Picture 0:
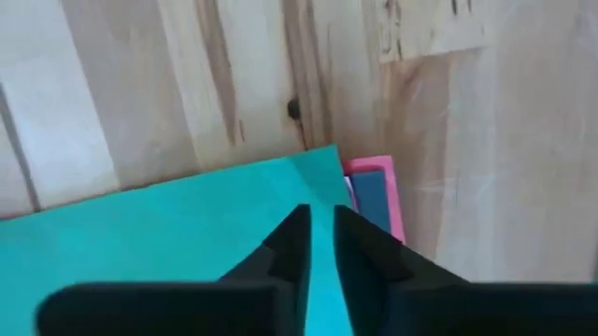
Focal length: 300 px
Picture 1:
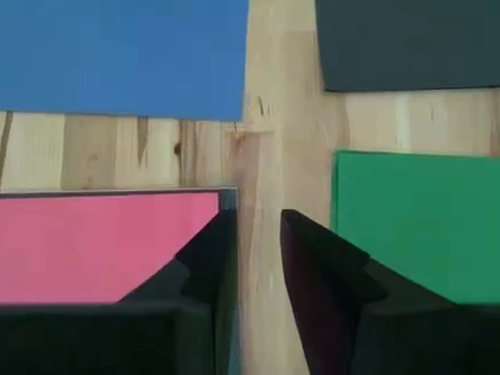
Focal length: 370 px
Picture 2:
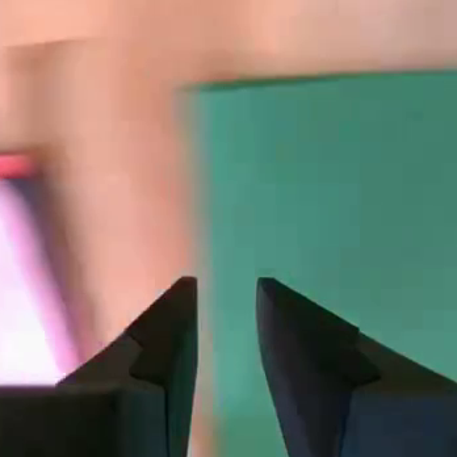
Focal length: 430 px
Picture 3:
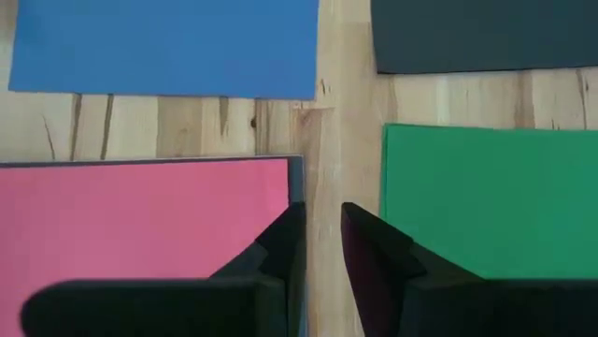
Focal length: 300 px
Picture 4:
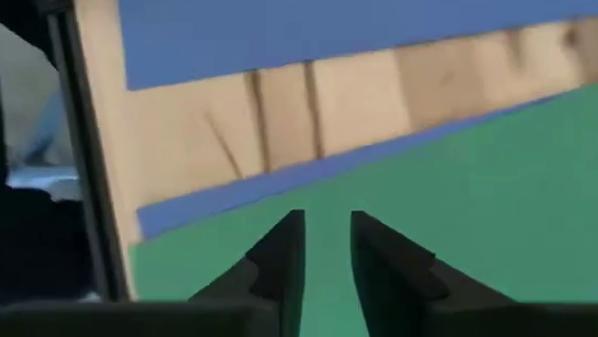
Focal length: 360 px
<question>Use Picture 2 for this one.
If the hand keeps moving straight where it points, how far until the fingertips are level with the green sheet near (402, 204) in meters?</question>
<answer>0.043 m forward.</answer>
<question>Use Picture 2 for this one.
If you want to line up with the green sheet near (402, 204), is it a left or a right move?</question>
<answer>Right, no doubt.</answer>
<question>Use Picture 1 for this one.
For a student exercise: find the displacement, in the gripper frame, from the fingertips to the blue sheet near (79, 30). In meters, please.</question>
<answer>0.134 m to the left, 0.055 m up and 0.235 m forward, gripper frame.</answer>
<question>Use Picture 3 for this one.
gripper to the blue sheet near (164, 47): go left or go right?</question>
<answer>My answer: left.</answer>
